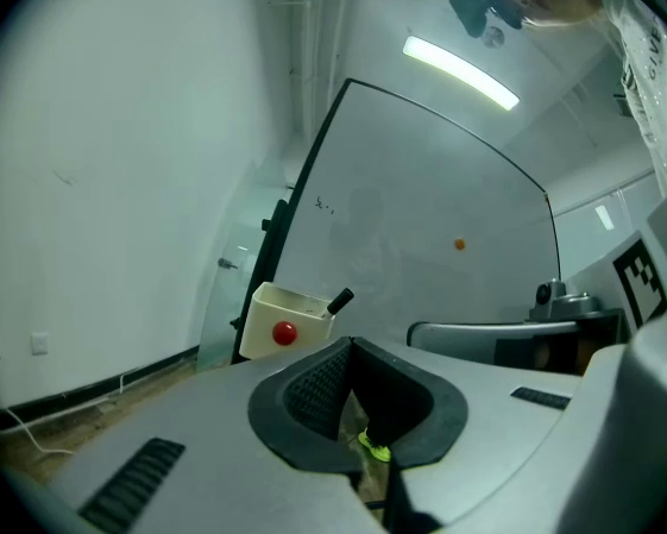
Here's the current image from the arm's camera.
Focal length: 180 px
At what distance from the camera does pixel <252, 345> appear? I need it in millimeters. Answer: 230 millimeters
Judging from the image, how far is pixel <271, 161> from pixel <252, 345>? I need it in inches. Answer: 96.3 inches
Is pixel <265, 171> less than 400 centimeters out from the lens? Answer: yes
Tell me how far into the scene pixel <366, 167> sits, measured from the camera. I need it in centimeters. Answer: 40.2 centimeters
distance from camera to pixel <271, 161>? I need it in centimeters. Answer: 205.5 centimeters
